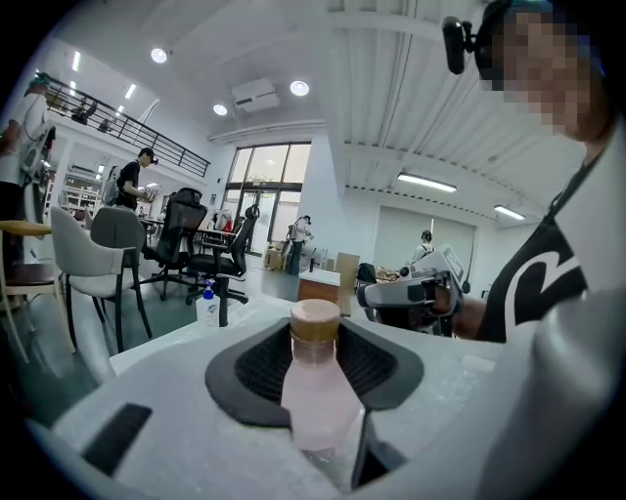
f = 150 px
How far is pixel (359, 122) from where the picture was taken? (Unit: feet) ~5.5 ft
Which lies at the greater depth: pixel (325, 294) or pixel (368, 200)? Pixel (368, 200)
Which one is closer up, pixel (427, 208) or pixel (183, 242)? Pixel (183, 242)
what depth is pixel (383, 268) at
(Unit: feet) ~13.1 ft
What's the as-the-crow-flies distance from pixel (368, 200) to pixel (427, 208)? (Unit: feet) ~6.2 ft
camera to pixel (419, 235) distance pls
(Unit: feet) ~12.7 ft
